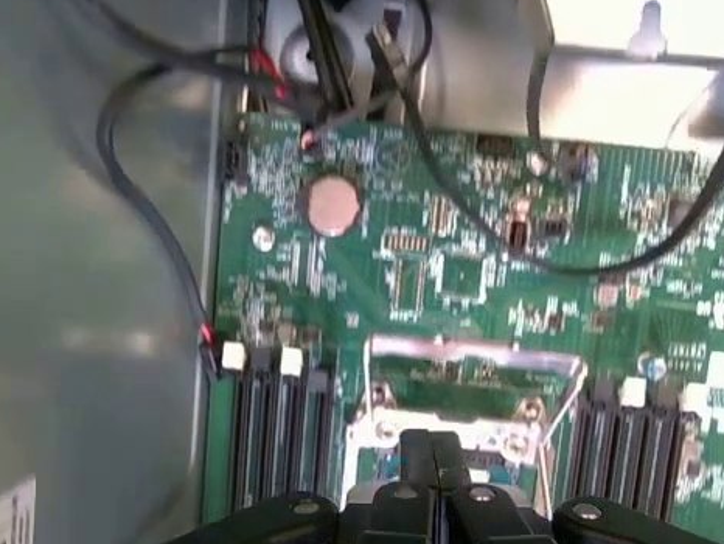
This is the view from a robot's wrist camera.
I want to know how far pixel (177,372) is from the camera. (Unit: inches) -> 8.2in
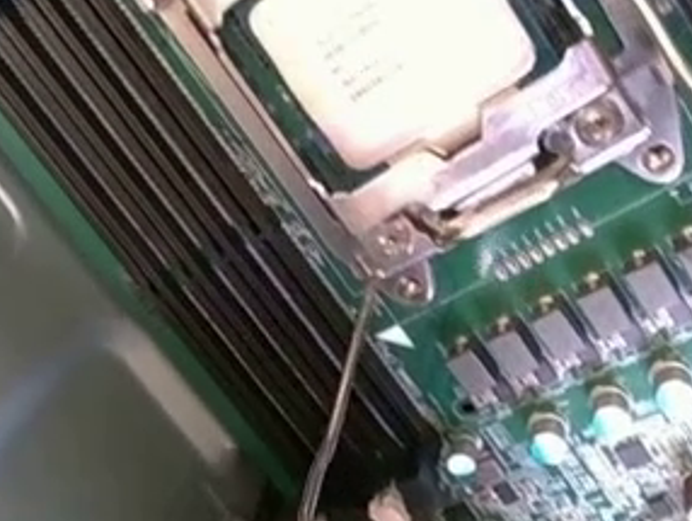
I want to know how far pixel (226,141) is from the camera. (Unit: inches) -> 8.1in
